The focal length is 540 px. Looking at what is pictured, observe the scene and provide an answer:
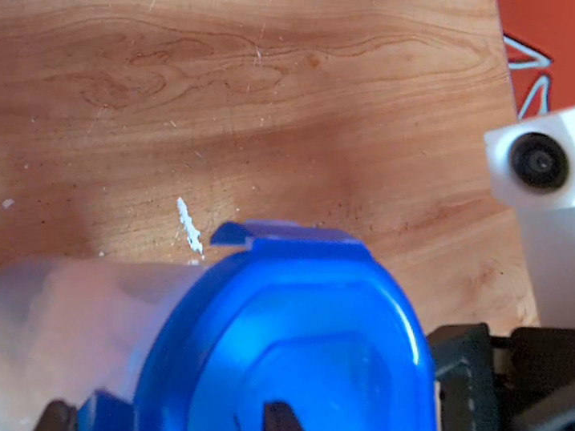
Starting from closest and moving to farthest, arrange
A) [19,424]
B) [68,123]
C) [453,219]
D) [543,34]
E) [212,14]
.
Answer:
[19,424]
[68,123]
[212,14]
[453,219]
[543,34]

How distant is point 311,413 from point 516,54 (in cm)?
57.4

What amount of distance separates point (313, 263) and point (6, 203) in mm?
145

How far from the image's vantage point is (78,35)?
8.72 inches

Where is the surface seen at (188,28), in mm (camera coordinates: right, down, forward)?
(-52, -91, 265)

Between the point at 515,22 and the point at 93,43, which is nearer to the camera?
the point at 93,43

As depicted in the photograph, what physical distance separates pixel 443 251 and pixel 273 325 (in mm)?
339

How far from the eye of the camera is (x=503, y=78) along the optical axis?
0.512m

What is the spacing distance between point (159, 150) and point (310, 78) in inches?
4.71

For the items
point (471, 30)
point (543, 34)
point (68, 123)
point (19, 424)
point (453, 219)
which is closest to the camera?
point (19, 424)

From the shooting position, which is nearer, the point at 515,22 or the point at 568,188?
the point at 568,188

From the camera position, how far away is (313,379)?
0.390 feet

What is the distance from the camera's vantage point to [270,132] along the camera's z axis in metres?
0.306

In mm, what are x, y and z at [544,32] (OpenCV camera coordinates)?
(251, -177, 587)

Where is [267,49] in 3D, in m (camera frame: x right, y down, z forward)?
(-0.013, -0.090, 0.306)

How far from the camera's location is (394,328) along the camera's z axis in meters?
0.135

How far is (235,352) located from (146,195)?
0.518ft

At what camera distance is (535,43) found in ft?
1.949

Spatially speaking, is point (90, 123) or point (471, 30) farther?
point (471, 30)

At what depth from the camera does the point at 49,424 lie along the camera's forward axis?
0.281ft

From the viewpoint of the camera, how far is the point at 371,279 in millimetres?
128

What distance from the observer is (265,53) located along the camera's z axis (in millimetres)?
304
